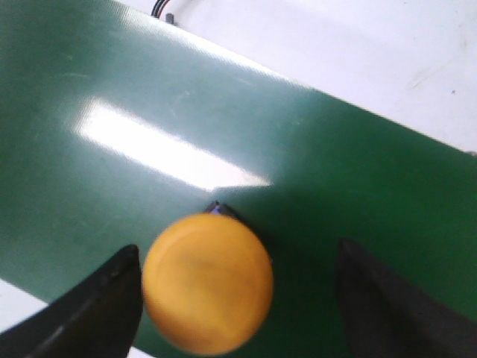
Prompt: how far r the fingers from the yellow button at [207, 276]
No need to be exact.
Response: 1 inch

